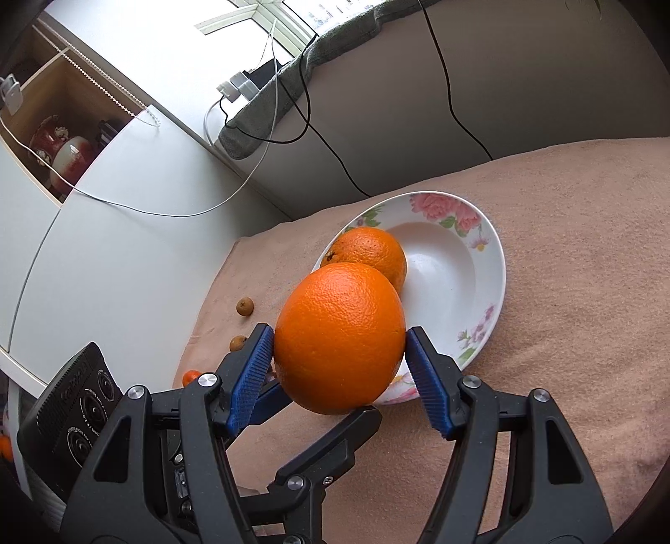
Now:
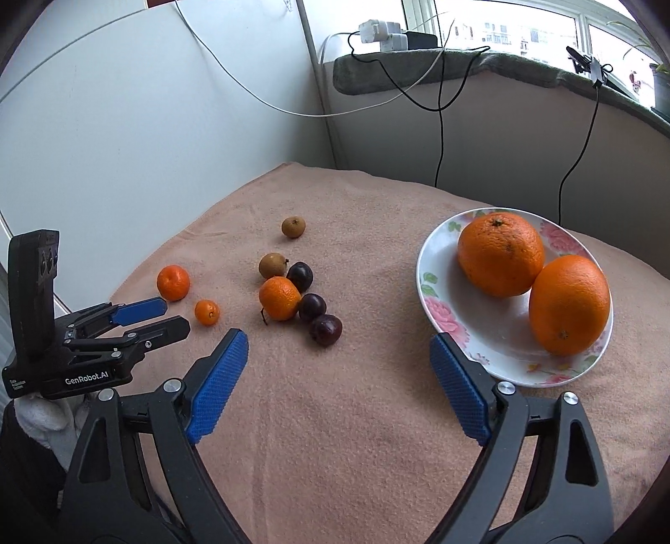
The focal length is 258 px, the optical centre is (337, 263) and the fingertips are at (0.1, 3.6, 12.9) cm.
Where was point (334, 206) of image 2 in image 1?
[268, 271]
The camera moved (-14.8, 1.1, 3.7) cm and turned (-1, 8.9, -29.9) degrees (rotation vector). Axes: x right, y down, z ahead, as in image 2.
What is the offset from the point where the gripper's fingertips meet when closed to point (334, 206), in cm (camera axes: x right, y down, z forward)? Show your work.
In image 1: (268, 271)
Lens distortion: small
Corrected for the turn = (268, 271) rotated by (1, -8.9, 29.9) degrees = (231, 219)
Parallax in x = 231 - 334 = -103 px
Pixels from centre = 231 - 337 = -106 px
Depth = (focal length * move right - pixels from centre * move ahead) / parallax = (258 * (-14.8) - (-106) * 3.7) / (-103) = (-3818.4 - (-392.2)) / (-103) = -3426.2 / (-103) = 33.3 cm
Right of the camera: about -0.3 cm
Down from the camera: about -7.5 cm
Offset = (right, down, depth) - fingertips = (-0.3, -7.5, 33.3) - (0.1, 3.6, 12.9) = (-0.4, -11.1, 20.4) cm
Between the fingers? no
